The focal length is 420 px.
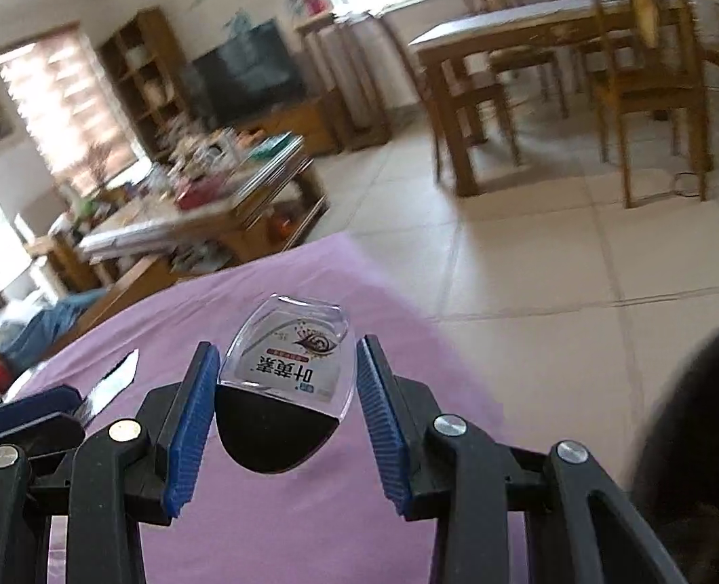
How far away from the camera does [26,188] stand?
2896 mm

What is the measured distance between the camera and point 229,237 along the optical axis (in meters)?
1.908

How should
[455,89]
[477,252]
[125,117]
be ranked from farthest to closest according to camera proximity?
[125,117] → [455,89] → [477,252]

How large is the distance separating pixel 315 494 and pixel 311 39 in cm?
343.6

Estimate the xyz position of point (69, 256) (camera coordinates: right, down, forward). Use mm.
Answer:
(-2145, -227, 2582)

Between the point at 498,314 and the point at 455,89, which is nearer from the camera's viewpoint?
the point at 498,314

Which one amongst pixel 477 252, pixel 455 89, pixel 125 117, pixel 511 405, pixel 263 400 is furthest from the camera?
pixel 125 117

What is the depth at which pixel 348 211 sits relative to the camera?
2.358 metres

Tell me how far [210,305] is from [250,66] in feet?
11.532

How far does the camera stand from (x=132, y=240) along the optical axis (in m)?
2.124

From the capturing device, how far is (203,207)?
1.888 meters

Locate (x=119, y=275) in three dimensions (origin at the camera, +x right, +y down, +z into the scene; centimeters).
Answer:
(-163.1, -9.0, 254.1)

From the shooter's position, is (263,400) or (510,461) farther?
(263,400)

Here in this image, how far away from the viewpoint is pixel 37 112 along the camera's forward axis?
114.78 inches

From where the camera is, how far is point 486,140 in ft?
8.125

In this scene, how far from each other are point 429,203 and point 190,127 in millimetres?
2874

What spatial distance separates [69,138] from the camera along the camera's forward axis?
3.279 metres

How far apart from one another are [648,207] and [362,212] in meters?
1.492

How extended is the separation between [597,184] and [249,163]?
5.838 feet

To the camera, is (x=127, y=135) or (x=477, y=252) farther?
(x=127, y=135)

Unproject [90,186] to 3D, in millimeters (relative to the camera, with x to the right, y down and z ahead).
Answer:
(-2668, -1021, 3475)

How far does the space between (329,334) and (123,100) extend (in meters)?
4.919

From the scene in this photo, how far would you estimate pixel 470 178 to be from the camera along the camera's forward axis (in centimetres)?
199.0
